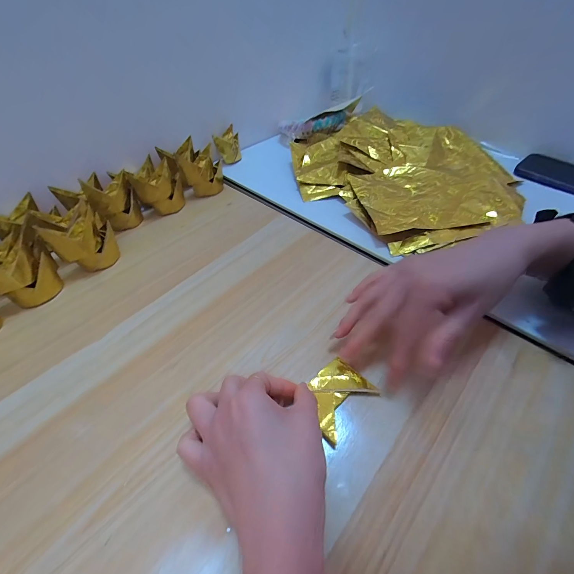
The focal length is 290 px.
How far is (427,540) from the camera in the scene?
0.606ft

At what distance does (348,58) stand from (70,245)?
546 millimetres

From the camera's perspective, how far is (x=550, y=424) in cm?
23.0

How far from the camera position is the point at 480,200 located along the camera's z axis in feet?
1.23

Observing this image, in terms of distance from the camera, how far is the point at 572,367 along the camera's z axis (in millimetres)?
255

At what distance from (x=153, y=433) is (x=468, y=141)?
1.936 feet

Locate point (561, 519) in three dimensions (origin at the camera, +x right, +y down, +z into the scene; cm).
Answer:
(17.8, 15.1, 18.9)

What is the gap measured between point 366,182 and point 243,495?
394mm

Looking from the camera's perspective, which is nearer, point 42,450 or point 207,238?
point 42,450

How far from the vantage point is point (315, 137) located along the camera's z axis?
0.51m

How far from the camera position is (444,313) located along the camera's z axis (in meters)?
0.21

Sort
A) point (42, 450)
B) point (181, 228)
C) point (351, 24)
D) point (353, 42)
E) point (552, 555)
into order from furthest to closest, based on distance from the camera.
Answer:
point (353, 42), point (351, 24), point (181, 228), point (42, 450), point (552, 555)

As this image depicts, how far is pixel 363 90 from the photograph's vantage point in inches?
23.93

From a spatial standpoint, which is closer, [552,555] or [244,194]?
[552,555]

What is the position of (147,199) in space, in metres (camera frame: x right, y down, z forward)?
(-0.195, -0.122, 0.405)

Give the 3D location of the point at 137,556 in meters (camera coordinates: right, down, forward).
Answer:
(-0.095, 0.172, 0.185)

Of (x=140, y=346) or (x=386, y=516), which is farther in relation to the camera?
(x=140, y=346)

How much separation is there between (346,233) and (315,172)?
0.434ft

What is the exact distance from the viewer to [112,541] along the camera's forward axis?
7.50 inches

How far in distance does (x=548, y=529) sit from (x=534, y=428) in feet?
0.22

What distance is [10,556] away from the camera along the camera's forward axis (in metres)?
0.19

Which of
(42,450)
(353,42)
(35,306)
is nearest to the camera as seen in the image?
(42,450)

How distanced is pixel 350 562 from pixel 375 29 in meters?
0.67
